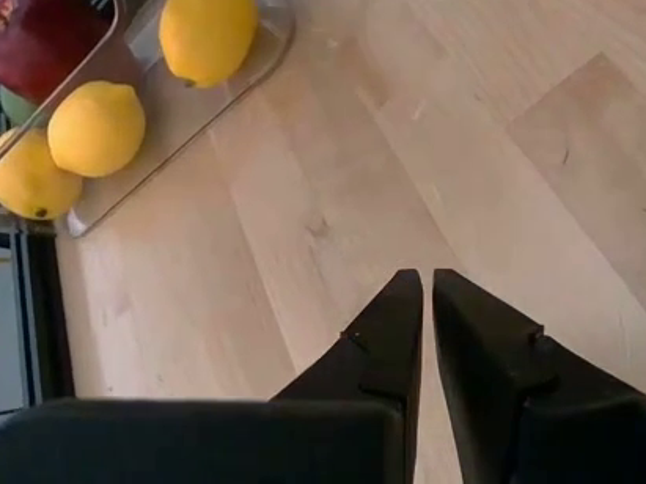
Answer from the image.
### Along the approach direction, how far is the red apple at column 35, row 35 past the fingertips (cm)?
Estimated 21.7 centimeters.

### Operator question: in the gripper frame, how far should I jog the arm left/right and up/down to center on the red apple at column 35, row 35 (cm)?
Move 21.9 centimeters left and 4.9 centimeters up.

